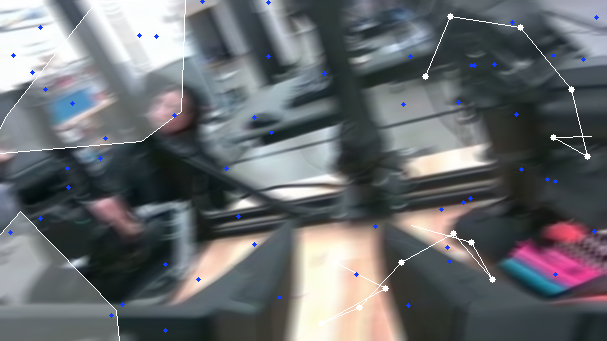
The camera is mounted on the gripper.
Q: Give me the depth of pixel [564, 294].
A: 12.3 inches
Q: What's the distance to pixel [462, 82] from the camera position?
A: 12.3 inches
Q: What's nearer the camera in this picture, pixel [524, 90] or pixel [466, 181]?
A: pixel [524, 90]
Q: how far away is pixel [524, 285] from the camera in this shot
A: 14.0 inches
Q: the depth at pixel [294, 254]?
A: 3.5 inches
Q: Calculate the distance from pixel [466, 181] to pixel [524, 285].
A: 9.7 inches
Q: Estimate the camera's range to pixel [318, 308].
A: 18.6 inches
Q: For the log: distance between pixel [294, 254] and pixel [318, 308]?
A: 16.5 inches
